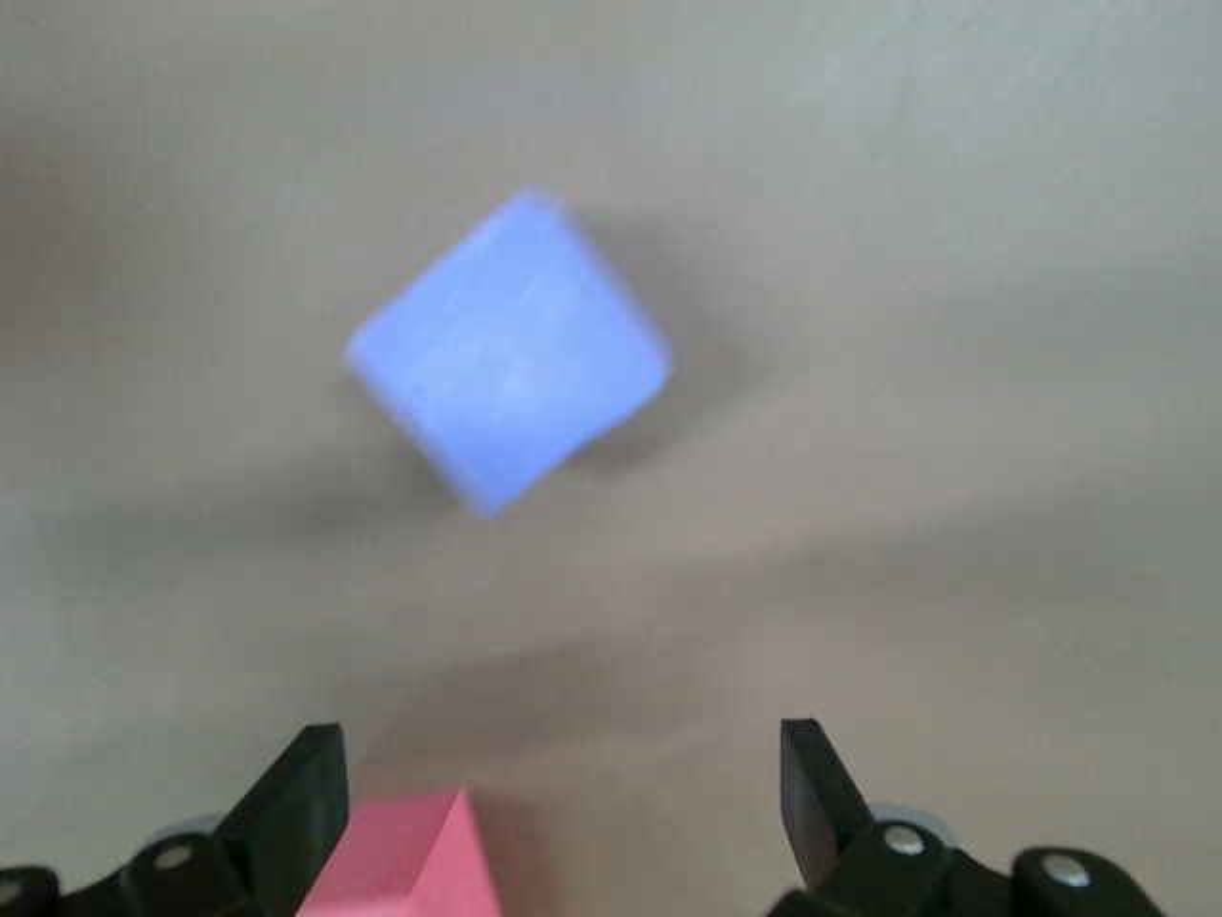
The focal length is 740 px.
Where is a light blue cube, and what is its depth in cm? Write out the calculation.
Location: (520, 348)
Opposite edges: (436, 263), (587, 441)
Size in pixels = sqrt((587 - 436)**2 + (441 - 263)**2) = 233 px
Actual size ~ 5.7 cm
Distance = focal length * actual size / size in pixels = 740 * 5.7 / 233 = 18.1 cm
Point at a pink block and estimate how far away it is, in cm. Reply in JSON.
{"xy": [409, 854], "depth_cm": 25.3}
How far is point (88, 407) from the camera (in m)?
0.261
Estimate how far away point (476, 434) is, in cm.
18.9
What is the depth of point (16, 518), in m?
0.275
